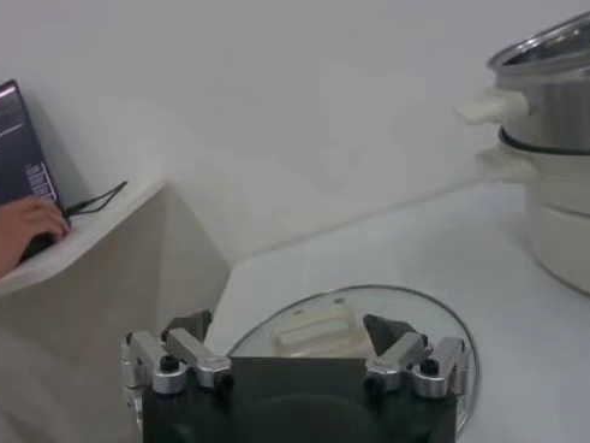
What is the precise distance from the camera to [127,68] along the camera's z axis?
2.088 ft

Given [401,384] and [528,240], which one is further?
[528,240]

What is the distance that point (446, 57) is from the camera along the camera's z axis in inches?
23.96

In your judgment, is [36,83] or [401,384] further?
[36,83]

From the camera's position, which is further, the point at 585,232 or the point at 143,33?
the point at 143,33

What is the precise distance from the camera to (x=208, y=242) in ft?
2.433

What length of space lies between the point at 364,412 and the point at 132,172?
2.175 feet

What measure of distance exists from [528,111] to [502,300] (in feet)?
0.613

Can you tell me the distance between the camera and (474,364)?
35.1 cm

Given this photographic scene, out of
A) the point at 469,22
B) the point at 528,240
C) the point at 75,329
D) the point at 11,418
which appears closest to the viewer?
the point at 528,240

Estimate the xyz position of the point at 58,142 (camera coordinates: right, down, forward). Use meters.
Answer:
(-0.427, -0.142, 0.686)

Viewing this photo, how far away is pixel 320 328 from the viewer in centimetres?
38.6

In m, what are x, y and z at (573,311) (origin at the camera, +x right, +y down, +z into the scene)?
(0.249, 0.080, 0.365)

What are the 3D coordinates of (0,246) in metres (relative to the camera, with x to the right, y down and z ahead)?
(-0.339, 0.028, 0.432)

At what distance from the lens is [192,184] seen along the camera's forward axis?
0.702 meters

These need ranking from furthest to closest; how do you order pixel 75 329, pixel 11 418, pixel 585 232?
pixel 11 418, pixel 75 329, pixel 585 232

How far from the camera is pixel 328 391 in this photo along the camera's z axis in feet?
0.488

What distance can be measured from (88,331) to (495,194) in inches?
32.32

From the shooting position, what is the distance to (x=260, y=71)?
629mm

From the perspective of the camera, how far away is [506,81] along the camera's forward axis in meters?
0.344

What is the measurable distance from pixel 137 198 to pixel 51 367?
54.6 centimetres

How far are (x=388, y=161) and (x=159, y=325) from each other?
0.560m

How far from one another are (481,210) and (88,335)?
31.31 inches
